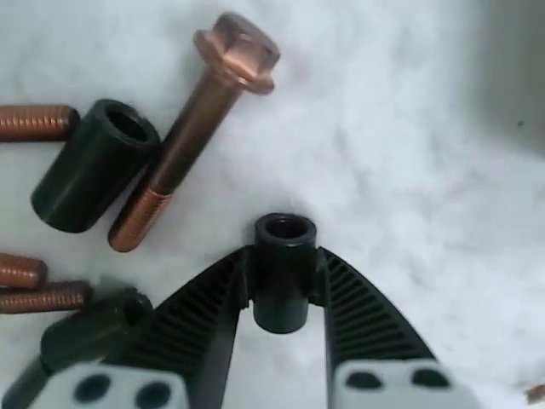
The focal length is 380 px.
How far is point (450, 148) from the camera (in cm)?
11.2
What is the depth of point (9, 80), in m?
0.104
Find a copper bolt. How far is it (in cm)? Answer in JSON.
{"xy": [200, 128], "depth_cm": 10.2}
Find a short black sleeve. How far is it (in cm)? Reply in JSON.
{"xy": [283, 273], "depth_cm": 11.7}
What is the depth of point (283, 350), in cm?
15.4
